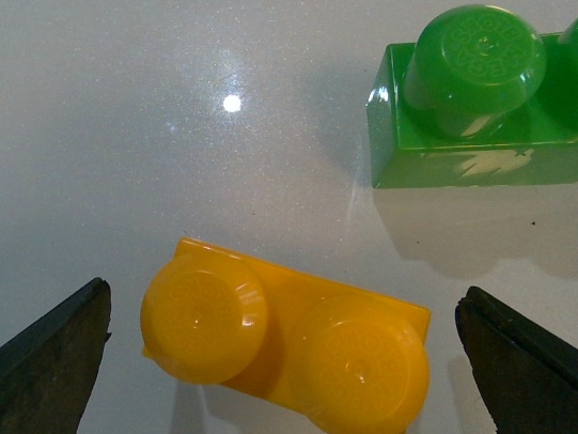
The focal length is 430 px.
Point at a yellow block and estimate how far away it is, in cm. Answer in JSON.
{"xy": [271, 335], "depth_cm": 9.4}
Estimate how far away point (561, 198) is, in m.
0.139
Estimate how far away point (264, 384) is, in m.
0.092
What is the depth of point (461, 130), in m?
0.101
